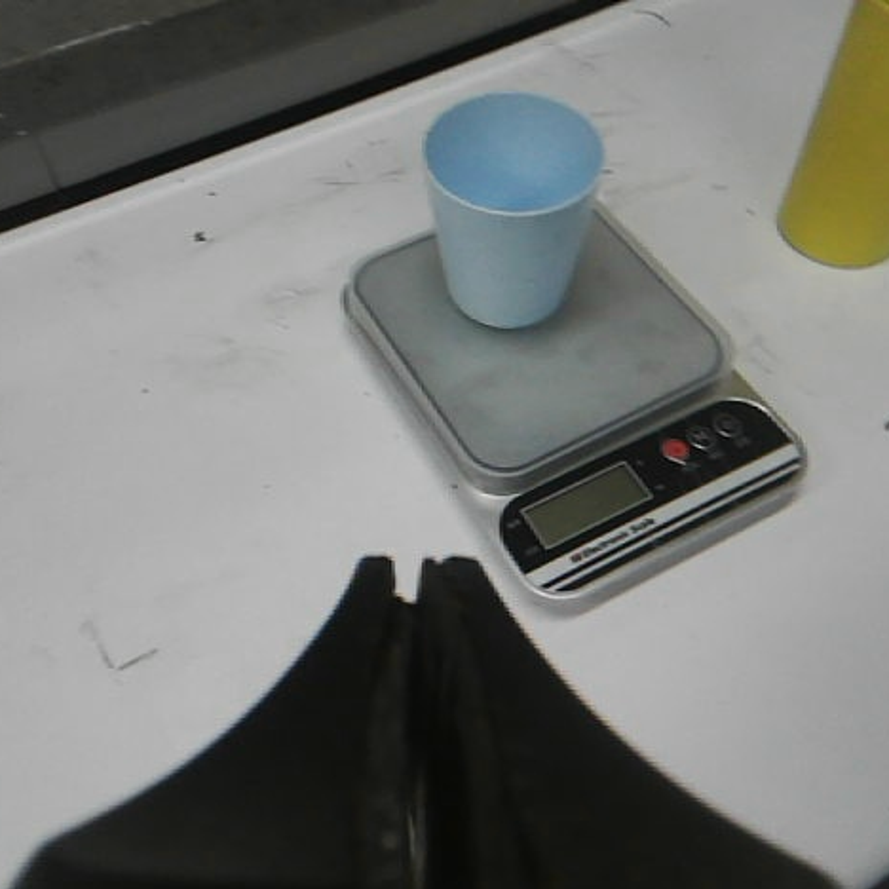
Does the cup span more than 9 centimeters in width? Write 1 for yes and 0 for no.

0

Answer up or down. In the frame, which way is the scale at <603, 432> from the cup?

Down.

